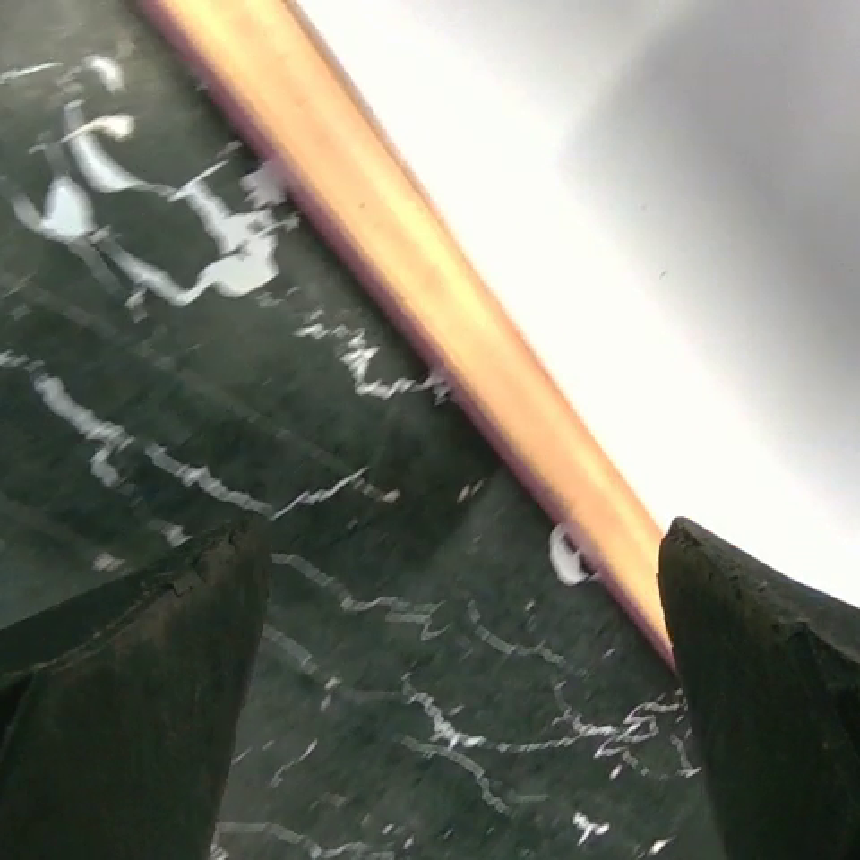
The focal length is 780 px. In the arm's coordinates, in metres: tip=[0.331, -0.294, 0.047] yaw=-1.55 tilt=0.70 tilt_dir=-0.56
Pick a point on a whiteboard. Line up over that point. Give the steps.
Whiteboard: pixel (848, 228)
Spot straight below the gripper: (410, 482)
Offset right in the image ≈ 0.117 m
Offset up in the image ≈ 0.054 m
Image right, in the arm's axes = (cos(yaw), sin(yaw)) = (cos(-1.55), sin(-1.55)) = (0.021, -1.000)
Image up, in the arm's axes = (-sin(yaw), cos(yaw)) = (1.000, 0.021)
Move = offset right × image right + offset up × image up = 0.117 × (0.021, -1.000) + 0.054 × (1.000, 0.021) = (0.056, -0.116) m
New position = tip + move = (0.331, -0.294) + (0.056, -0.116) = (0.387, -0.410) m
Distance to move = √(0.056² + (-0.116)²) = 0.129 m
Lined up already (within 0.02 m)? 0.129 ≥ 0.02, so no
